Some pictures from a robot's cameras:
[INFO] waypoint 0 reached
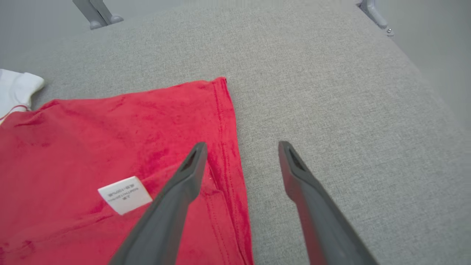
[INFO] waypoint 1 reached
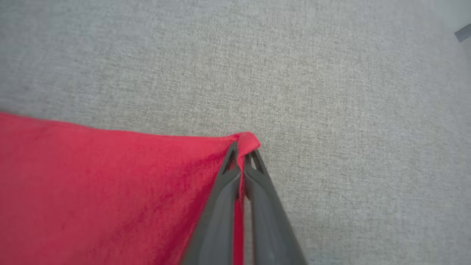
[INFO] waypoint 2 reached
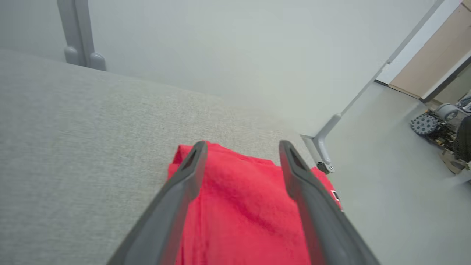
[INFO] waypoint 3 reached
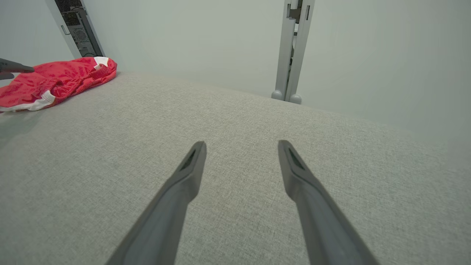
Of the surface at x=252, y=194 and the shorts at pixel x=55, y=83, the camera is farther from the shorts at pixel x=55, y=83.
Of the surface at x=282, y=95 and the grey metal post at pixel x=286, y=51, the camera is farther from the surface at x=282, y=95.
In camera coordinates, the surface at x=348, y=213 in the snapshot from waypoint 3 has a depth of 16.6 centimetres.
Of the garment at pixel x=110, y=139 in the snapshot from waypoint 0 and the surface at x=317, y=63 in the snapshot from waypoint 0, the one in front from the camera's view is the garment at pixel x=110, y=139 in the snapshot from waypoint 0.
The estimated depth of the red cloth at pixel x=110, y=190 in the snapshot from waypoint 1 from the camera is 9.1 centimetres.
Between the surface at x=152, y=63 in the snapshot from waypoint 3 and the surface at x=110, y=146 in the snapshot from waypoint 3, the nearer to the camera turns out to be the surface at x=110, y=146 in the snapshot from waypoint 3.
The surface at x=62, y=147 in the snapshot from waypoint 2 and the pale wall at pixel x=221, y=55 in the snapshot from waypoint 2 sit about 48.7 centimetres from each other.
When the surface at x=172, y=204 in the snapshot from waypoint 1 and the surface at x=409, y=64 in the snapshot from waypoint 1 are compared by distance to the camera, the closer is the surface at x=172, y=204 in the snapshot from waypoint 1.
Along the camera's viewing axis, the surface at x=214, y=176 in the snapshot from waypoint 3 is 20.2 centimetres out.
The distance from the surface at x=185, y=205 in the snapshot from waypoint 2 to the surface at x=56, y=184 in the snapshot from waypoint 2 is 15.3 centimetres.
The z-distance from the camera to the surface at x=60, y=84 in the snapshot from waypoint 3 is 39.1 centimetres.
